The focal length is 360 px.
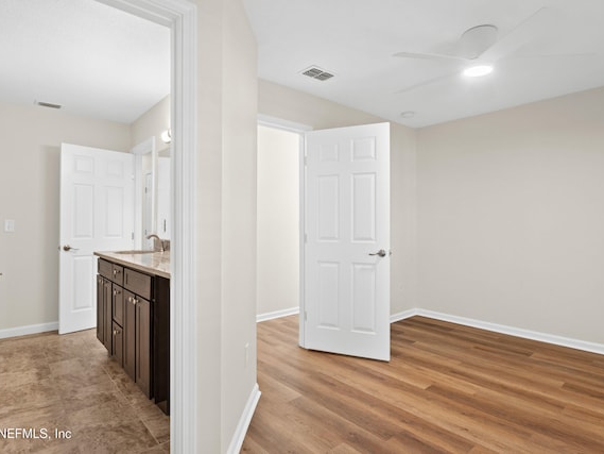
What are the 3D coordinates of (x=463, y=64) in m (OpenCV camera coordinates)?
(1.29, -1.30, 2.91)

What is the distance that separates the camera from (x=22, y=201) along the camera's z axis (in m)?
3.80

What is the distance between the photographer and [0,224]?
365cm

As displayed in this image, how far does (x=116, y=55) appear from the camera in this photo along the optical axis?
110 inches

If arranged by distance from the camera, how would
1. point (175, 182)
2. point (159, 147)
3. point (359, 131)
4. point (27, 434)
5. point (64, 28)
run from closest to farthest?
point (175, 182), point (27, 434), point (64, 28), point (359, 131), point (159, 147)

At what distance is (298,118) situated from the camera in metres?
3.44

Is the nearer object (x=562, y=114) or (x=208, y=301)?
(x=208, y=301)

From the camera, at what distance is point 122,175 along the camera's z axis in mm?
4363

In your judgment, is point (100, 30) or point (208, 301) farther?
point (100, 30)

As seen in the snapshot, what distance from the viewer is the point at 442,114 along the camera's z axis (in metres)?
4.22

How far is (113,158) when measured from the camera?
4.28m

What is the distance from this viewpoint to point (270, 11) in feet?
7.22

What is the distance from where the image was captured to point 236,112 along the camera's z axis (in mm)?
1938

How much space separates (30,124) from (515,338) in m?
5.67

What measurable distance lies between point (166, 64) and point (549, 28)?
2816mm

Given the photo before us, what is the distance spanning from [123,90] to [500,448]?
13.3ft

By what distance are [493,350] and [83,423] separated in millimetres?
3383

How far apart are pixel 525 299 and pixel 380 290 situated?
1808 mm

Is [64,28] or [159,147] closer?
[64,28]

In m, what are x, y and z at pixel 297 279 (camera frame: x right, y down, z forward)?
(-0.06, 0.71, 4.87)

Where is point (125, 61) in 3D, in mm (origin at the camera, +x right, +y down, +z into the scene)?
(-1429, -1341, 2882)

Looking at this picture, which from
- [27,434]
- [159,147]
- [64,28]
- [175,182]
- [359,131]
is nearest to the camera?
[175,182]

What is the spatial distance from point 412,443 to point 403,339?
186 cm
